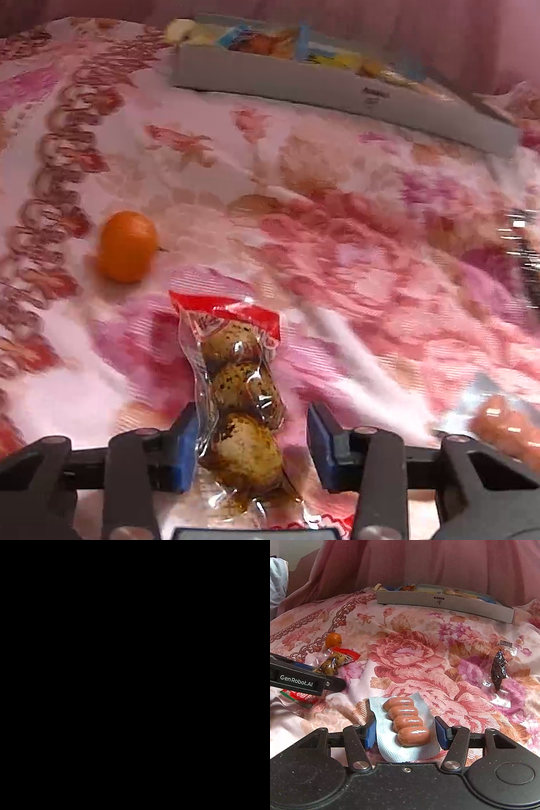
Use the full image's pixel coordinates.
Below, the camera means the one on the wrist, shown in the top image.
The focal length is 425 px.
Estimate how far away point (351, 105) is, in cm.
32.1
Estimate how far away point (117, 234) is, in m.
0.195
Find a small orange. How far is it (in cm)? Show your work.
Pixel: (128, 245)
Edge pixels: (119, 283), (135, 212)
Size in pixels = √((135 − 119)² + (283 − 212)²) = 73 px
Physical size ≈ 3.6 cm
Distance from the camera = focal length × physical size ÷ size in pixels = 425 × 3.6 ÷ 73 = 21.0 cm
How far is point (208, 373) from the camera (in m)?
0.156
